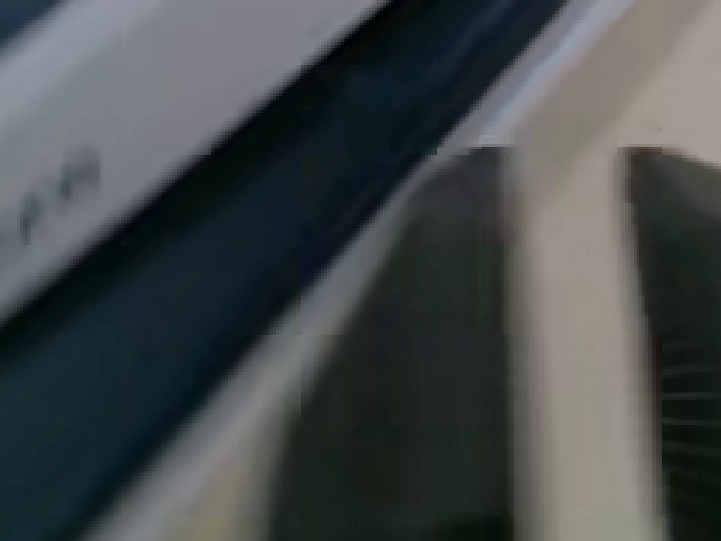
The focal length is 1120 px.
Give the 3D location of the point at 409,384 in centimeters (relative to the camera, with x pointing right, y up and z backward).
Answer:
(0.3, -0.7, -6.9)

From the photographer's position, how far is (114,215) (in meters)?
0.132

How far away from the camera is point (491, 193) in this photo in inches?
3.39

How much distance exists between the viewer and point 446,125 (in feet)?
0.463

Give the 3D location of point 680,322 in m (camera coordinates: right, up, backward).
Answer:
(0.021, -0.003, -0.074)

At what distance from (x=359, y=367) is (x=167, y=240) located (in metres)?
0.069

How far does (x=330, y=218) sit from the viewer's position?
136 mm

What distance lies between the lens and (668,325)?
76mm

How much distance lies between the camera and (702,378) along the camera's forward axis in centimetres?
7.1

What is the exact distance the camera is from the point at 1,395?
13.8 centimetres

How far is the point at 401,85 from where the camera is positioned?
138 millimetres

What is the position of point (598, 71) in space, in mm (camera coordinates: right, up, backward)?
(34, 28, -155)

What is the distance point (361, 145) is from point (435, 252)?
0.060 m

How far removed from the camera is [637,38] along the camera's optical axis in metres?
0.155
